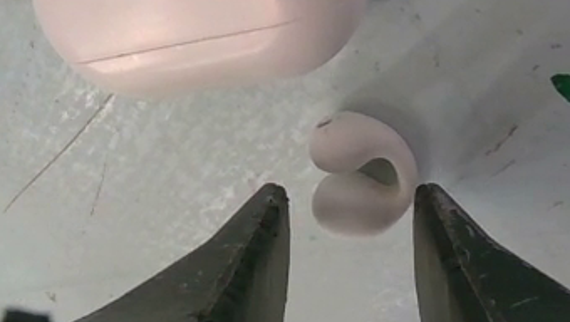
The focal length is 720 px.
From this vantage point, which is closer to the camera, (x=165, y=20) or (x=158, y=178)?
(x=165, y=20)

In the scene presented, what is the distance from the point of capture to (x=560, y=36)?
0.402 ft

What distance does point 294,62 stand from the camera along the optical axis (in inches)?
4.80

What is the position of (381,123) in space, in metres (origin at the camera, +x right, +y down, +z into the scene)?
(0.020, -0.008, 0.147)

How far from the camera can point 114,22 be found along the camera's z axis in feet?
0.423

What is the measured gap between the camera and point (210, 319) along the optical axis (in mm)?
85

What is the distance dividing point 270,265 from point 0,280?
152mm

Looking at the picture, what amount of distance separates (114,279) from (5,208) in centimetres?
3.9

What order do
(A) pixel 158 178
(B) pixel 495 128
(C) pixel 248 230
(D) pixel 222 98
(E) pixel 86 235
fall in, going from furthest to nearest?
(E) pixel 86 235 → (A) pixel 158 178 → (D) pixel 222 98 → (B) pixel 495 128 → (C) pixel 248 230

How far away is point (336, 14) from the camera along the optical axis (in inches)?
4.56

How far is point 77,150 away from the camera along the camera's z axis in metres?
0.195

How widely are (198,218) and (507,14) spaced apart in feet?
0.332

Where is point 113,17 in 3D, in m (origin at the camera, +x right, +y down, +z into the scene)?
(-0.030, -0.025, 0.128)

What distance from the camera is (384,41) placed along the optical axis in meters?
0.137

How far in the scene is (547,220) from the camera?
0.487 ft

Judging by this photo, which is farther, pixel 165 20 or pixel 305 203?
pixel 305 203

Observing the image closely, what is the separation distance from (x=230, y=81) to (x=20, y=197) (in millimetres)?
113
